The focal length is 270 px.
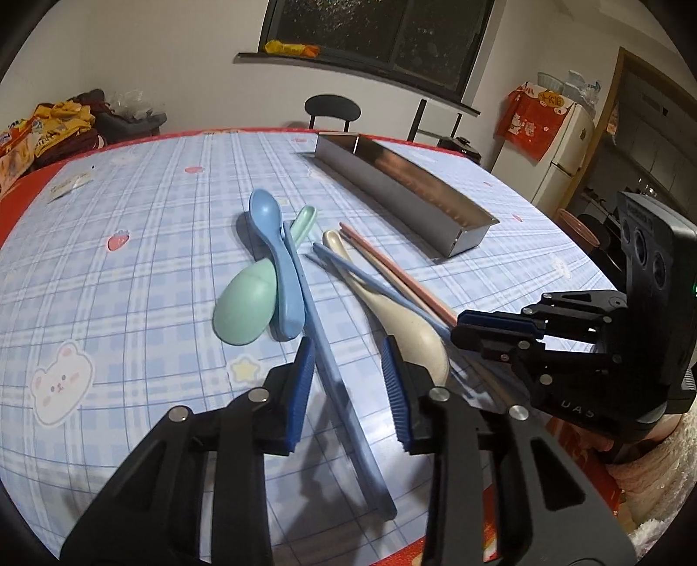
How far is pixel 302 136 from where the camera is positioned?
47.5 cm

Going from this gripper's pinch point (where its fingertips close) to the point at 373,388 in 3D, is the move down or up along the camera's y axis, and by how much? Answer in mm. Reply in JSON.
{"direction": "down", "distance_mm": 29}

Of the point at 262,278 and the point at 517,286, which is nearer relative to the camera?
the point at 262,278

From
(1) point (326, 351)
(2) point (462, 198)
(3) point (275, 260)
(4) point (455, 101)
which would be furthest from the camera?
(4) point (455, 101)

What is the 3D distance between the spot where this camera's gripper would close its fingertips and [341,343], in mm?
35

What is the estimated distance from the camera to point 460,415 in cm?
6.4

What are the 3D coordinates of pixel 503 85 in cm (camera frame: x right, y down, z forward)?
(115.5, -144.7, 134.8)

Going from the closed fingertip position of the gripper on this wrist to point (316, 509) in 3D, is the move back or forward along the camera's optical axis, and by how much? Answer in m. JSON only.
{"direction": "back", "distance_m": 0.040}

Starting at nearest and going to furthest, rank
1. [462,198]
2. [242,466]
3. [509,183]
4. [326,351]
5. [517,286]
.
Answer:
[242,466]
[326,351]
[517,286]
[462,198]
[509,183]

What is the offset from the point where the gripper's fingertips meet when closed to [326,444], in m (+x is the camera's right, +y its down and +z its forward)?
(-0.011, 0.049, -0.013)

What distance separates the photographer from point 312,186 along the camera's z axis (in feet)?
1.032

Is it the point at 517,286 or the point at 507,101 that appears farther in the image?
the point at 507,101

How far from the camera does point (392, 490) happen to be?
10.4cm

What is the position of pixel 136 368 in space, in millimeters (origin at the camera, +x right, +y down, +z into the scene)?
(-123, 51, 113)

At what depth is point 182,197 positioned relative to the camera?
242mm

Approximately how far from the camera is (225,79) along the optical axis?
0.829 meters

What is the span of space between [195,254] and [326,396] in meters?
0.147

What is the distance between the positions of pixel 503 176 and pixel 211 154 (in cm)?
202.0

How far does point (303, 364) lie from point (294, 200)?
22.1cm

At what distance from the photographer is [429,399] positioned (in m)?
0.072

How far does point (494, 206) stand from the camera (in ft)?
1.478

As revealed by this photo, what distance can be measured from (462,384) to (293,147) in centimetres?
42.3

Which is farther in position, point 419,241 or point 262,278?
point 419,241

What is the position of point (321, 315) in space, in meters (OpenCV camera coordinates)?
(-0.018, 0.024, 0.178)

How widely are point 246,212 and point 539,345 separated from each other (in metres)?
0.264

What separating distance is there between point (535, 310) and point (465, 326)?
0.052m

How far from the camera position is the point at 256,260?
0.656 feet
